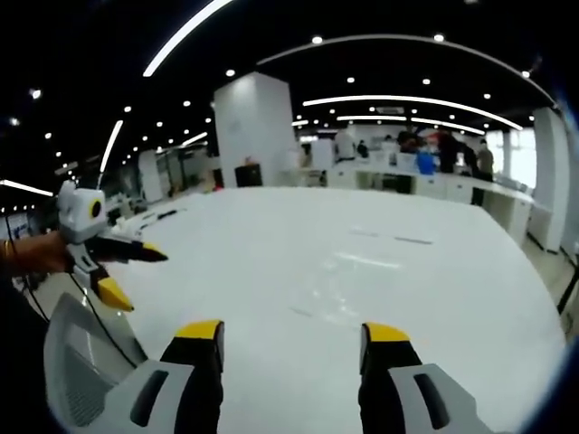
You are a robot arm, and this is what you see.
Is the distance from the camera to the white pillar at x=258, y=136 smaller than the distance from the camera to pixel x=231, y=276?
no
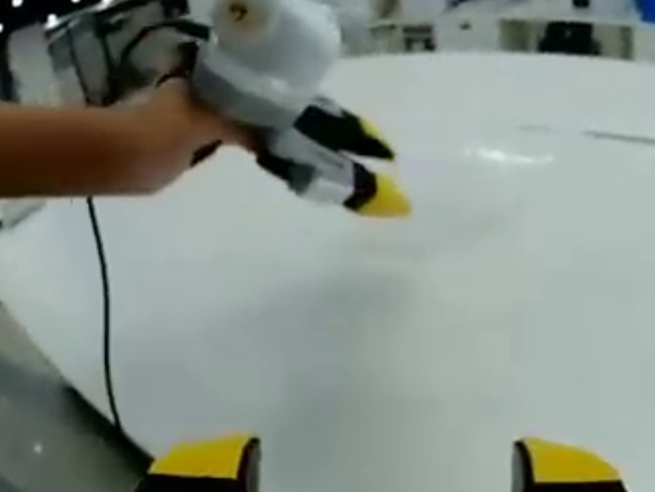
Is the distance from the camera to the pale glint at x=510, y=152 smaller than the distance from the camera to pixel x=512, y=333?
no
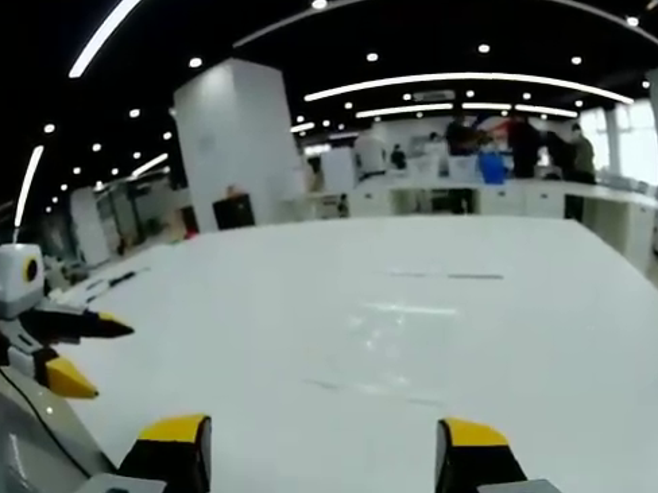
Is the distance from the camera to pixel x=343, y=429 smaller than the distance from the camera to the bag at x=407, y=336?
yes
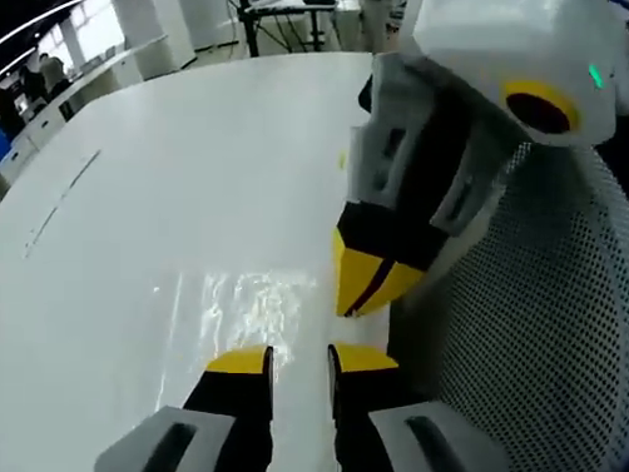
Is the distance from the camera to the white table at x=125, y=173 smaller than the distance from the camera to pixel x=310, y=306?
no
